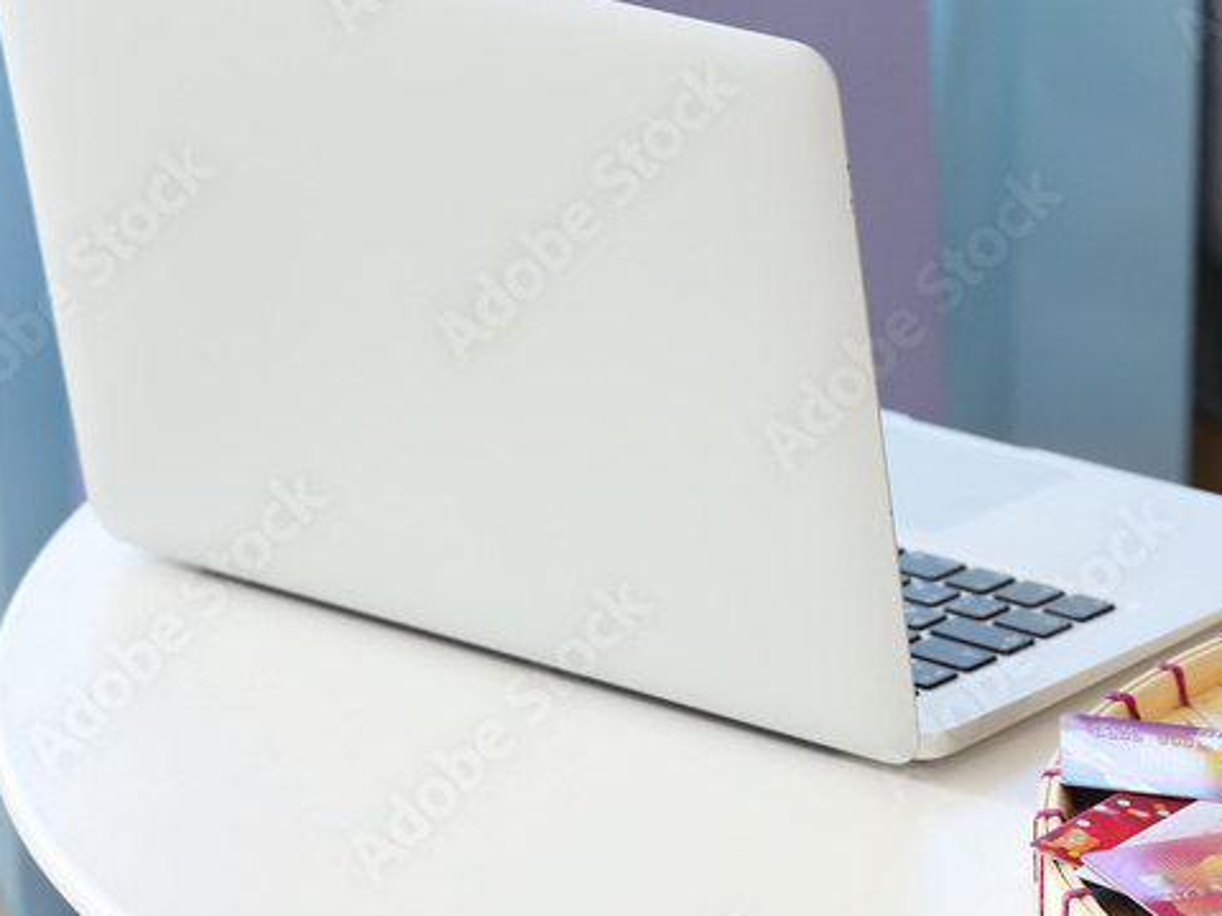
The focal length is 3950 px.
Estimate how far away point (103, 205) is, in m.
1.176
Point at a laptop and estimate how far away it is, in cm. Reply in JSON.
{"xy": [537, 343], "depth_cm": 109.7}
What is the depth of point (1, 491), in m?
1.735
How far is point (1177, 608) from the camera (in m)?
1.201
